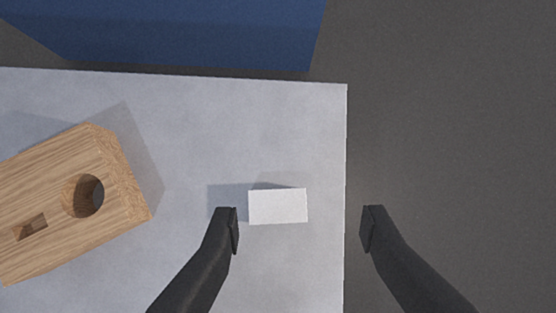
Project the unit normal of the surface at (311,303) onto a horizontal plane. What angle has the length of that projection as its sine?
0°
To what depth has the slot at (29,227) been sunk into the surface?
17 millimetres
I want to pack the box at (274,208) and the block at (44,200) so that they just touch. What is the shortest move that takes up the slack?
128 millimetres
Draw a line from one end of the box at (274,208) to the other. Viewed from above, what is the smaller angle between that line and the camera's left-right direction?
3°
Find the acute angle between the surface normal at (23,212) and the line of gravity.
0°
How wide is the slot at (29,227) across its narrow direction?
18 millimetres
